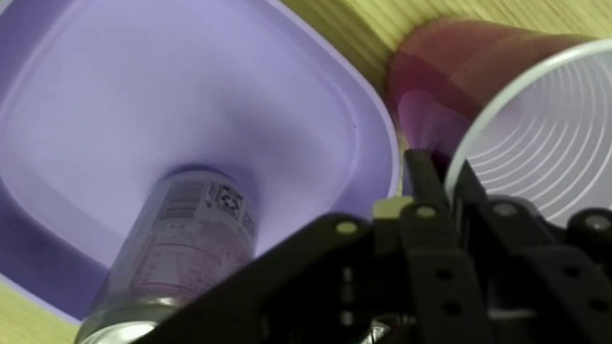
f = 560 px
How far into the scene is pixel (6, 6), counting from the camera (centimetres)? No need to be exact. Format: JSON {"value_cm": 22}
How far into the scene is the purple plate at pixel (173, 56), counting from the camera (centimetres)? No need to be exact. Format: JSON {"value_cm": 25}
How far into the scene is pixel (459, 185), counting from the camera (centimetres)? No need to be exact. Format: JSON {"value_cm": 14}
